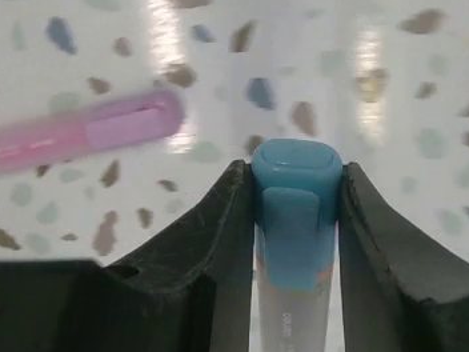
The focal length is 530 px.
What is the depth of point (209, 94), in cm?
27.0
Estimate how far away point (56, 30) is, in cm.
25.7
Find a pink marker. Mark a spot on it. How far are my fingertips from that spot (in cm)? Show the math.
Where the fingertips would meet: pixel (297, 172), depth ≈ 14.9 cm
Pink marker: pixel (153, 115), depth ≈ 25.7 cm
Forward = object depth - fingertip depth = 25.7 - 14.9 = 10.8 cm
Right of the fingertips ≈ -7.1 cm
Down from the fingertips ≈ -1.5 cm
Total distance = √(forward² + right² + down²) = √(10.8² + (-7.1)² + (-1.5)²) = 13.0 cm
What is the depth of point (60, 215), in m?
0.293
